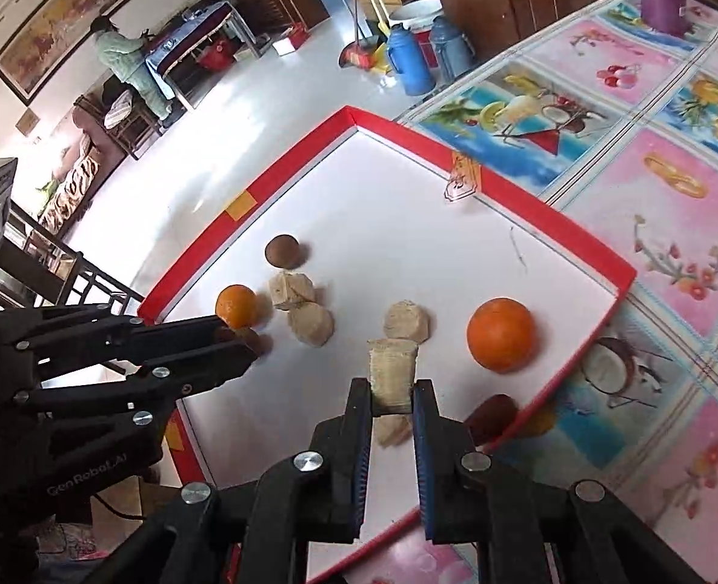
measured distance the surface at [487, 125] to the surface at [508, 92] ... 4.9 centimetres
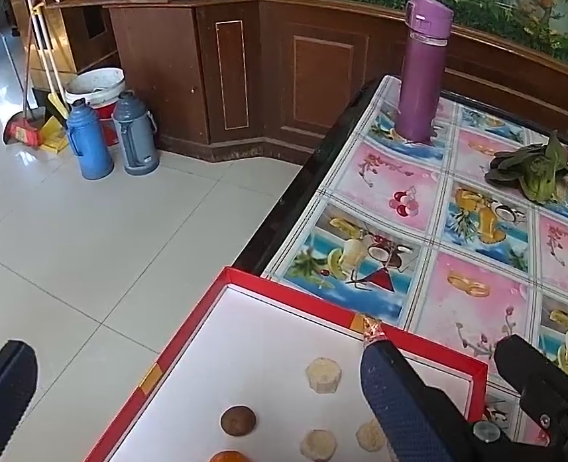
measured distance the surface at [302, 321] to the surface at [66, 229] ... 137.7 centimetres
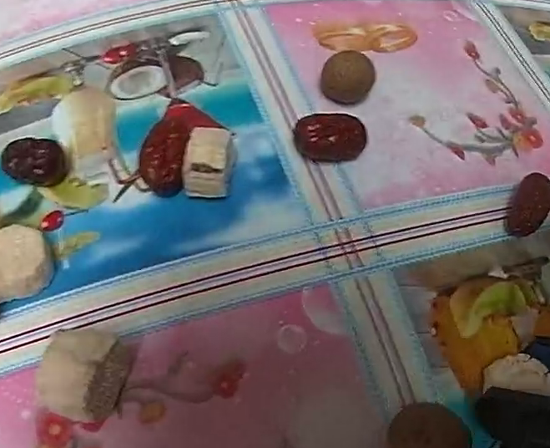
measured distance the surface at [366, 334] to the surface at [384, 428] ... 3.2 centimetres
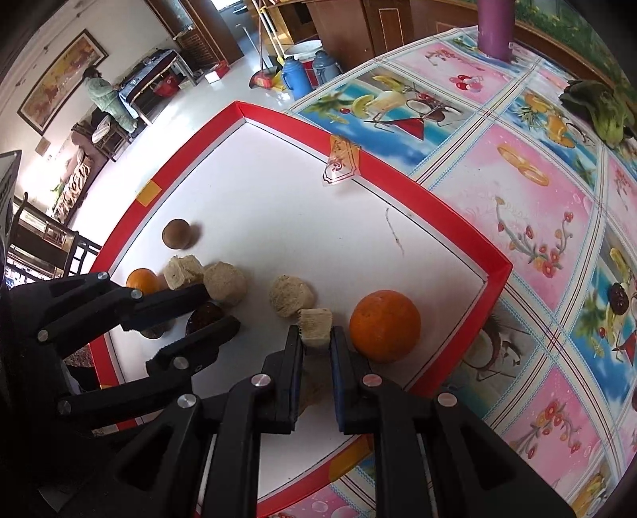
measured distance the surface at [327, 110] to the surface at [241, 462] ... 25.0 centimetres
